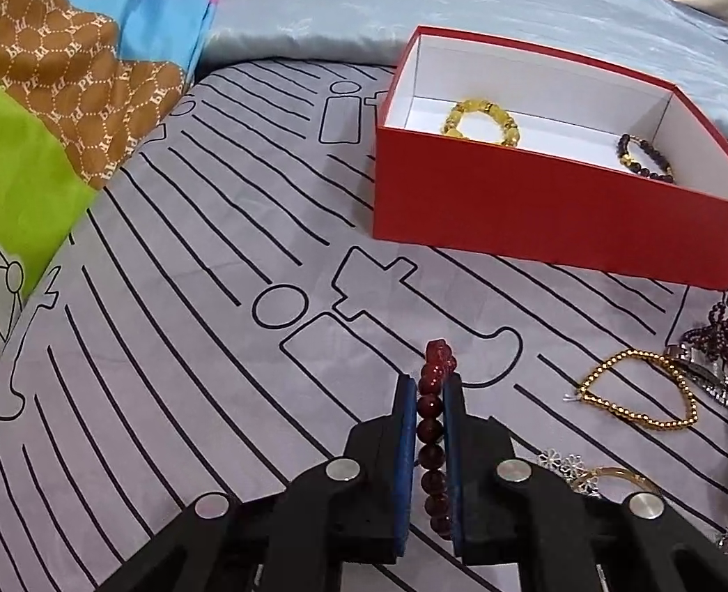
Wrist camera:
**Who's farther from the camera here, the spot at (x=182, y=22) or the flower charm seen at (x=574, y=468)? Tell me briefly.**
The spot at (x=182, y=22) is farther.

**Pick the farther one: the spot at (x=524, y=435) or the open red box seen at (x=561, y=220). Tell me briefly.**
My answer is the open red box seen at (x=561, y=220).

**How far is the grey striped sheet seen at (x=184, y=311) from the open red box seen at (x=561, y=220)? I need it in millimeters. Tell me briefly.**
I get 185 millimeters.

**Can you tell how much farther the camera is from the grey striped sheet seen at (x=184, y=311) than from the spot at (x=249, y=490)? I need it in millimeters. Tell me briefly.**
47 millimeters behind.

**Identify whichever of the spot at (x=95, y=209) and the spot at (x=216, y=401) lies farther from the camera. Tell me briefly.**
The spot at (x=95, y=209) is further away.

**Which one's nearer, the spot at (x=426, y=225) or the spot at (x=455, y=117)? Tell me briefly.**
The spot at (x=426, y=225).

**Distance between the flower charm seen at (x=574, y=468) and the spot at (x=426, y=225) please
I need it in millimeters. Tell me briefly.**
Roughly 133 millimeters in a straight line.

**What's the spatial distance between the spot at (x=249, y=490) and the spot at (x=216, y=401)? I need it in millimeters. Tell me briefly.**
My estimate is 39 millimeters.

